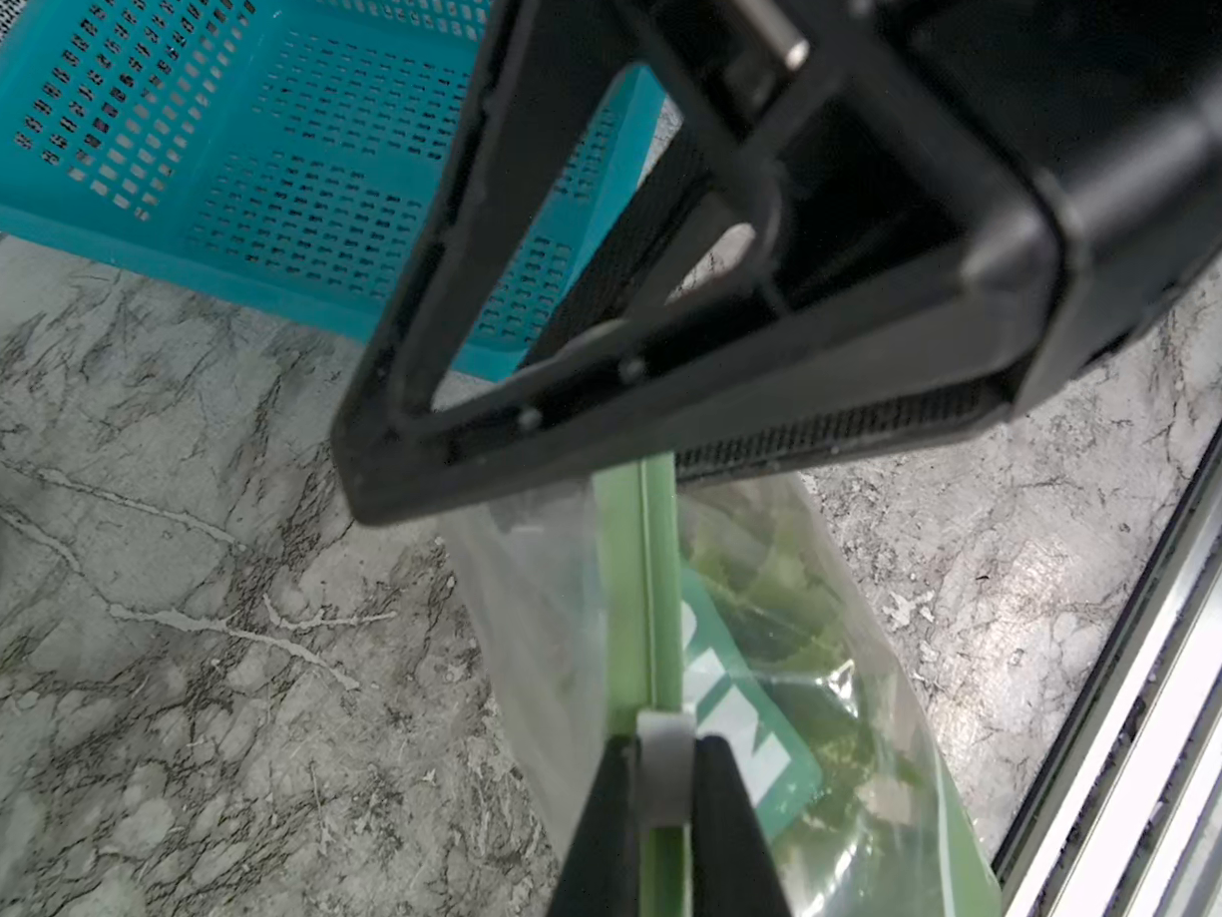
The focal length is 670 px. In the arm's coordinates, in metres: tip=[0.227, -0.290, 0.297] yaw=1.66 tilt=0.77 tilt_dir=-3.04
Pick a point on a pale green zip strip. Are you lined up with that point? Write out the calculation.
Pale green zip strip: at (645, 587)
Spot straight below the gripper: (653, 765)
Gap right in the picture: about -0.001 m
Gap up in the picture: about 0.022 m
Picture right, in the arm's axes = (cos(yaw), sin(yaw)) = (cos(1.66), sin(1.66)) = (-0.089, 0.996)
Picture up, in the arm's axes = (-sin(yaw), cos(yaw)) = (-0.996, -0.089)
Move = gap right * picture right + gap up * picture up = -0.001 * (-0.089, 0.996) + 0.022 * (-0.996, -0.089) = (-0.022, -0.003) m
Target = tip + move = (0.227, -0.290) + (-0.022, -0.003) = (0.205, -0.293) m
Length of the move = sqrt((-0.022)^2 + (-0.003)^2) = 0.022 m
Lined up (within 0.02 m)? 0.022 >= 0.02, so no
